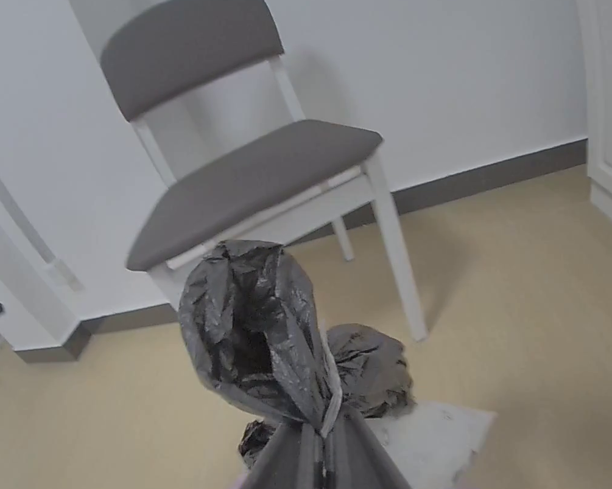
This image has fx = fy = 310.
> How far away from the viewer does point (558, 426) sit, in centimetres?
37 centimetres
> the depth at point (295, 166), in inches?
16 inches
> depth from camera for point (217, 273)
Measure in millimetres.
78 millimetres
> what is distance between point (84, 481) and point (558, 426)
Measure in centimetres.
105 centimetres
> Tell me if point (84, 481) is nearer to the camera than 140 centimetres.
Yep
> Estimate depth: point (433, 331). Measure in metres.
0.62 metres
